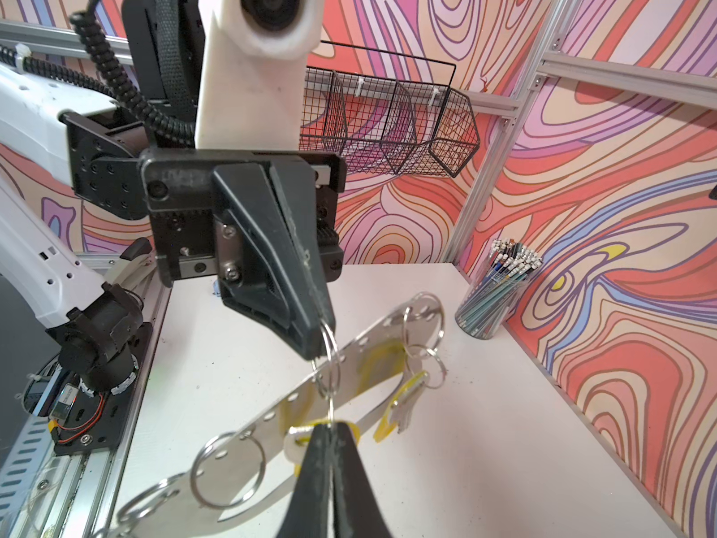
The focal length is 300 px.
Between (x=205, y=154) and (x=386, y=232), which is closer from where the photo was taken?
(x=205, y=154)

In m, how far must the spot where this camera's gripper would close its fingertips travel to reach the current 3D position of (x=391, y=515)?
0.375

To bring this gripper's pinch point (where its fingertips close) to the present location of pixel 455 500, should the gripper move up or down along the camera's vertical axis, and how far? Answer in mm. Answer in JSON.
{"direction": "down", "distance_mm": 235}

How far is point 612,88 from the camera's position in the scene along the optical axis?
564mm

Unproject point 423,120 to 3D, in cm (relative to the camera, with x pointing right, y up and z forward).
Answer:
(13.0, 29.1, 64.6)

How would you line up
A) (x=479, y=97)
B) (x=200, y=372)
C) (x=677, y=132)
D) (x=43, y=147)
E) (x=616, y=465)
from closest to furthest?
(x=43, y=147) → (x=200, y=372) → (x=677, y=132) → (x=616, y=465) → (x=479, y=97)

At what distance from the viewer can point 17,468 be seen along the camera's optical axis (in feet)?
1.007

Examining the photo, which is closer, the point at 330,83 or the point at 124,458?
the point at 124,458

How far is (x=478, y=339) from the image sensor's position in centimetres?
66.4

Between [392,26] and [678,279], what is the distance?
0.584m

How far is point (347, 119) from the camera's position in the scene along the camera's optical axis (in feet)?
1.956

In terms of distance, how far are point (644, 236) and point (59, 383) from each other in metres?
0.908

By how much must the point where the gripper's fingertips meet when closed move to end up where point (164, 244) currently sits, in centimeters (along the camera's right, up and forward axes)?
(-8.6, 6.2, 4.8)

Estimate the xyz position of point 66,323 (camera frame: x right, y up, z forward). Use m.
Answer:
(-0.333, -0.058, 0.307)

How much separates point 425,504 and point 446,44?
71.8 cm

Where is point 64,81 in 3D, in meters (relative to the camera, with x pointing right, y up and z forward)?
(-0.231, 0.139, 0.211)

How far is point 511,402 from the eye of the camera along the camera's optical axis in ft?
1.832

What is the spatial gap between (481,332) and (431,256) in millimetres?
301

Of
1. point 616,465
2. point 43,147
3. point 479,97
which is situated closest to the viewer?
point 43,147

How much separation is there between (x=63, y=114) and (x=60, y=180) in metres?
0.045

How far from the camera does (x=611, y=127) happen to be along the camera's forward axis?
0.568 metres

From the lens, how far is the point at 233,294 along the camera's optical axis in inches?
5.34

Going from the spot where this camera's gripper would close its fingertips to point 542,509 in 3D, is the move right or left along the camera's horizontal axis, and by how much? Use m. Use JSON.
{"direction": "right", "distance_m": 0.256}

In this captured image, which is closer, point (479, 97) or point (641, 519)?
point (641, 519)

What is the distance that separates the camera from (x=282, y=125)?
139 mm

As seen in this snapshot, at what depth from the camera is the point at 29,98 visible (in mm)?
184

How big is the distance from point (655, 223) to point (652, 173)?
0.073 metres
